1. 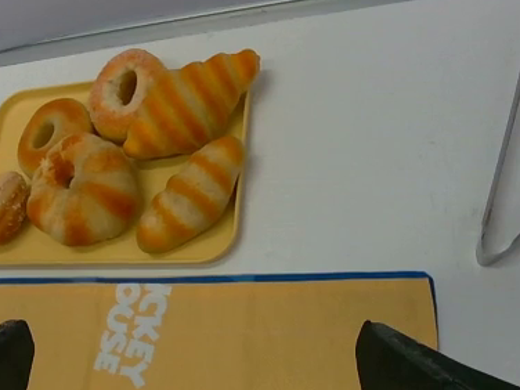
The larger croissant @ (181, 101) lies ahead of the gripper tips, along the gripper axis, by thirty-five centimetres.
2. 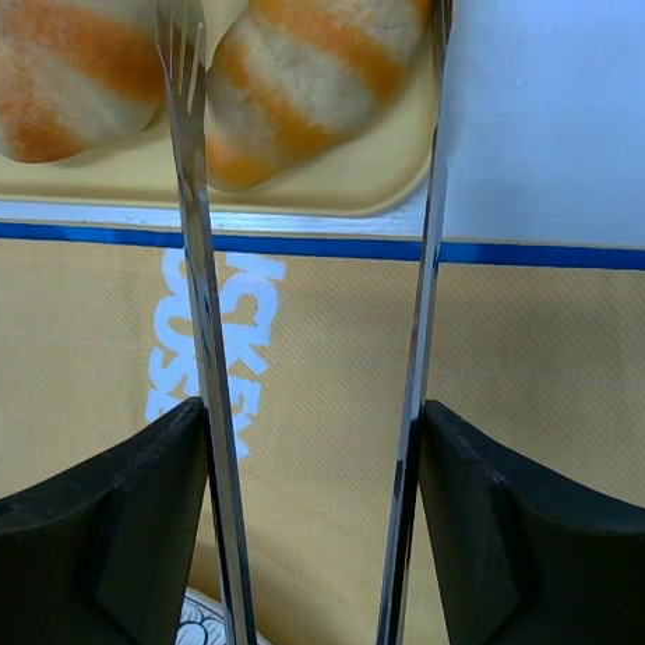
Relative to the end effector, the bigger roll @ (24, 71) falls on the left.
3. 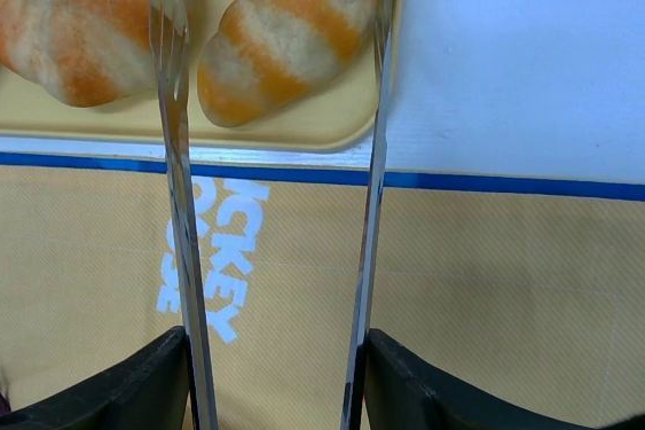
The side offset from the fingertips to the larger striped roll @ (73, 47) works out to nine centimetres left.
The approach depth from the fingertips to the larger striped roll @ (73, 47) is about thirteen centimetres.
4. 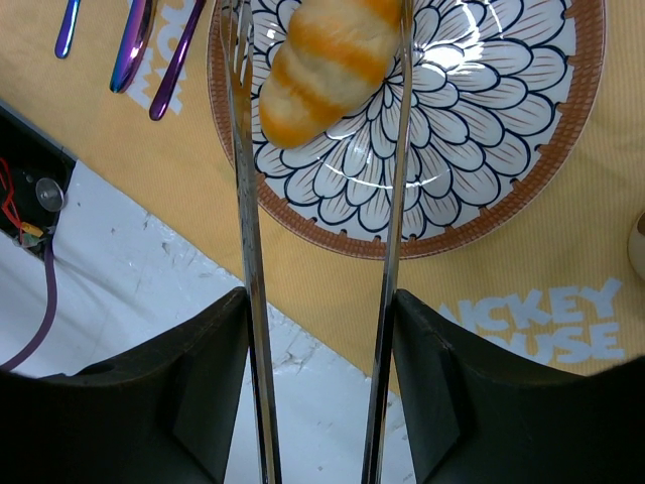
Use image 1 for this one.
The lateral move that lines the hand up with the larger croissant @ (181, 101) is one centimetre left.
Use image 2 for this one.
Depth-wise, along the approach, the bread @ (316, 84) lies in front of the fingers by nine centimetres.
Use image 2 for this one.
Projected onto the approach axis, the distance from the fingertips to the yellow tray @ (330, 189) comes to ten centimetres.
